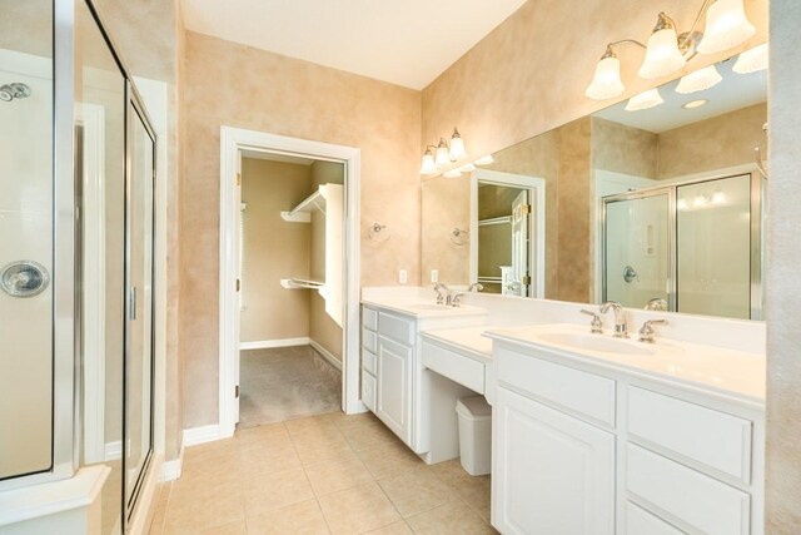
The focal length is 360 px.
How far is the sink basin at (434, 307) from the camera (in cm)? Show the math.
Edge pixels: (411, 306), (453, 308)
Physical size: about 28.9 cm
Apparent size = sqrt((453 - 411)^2 + (308 - 306)^2) = 42 px
Depth = focal length * physical size / apparent size = 360 * 28.9 / 42 = 247.7 cm
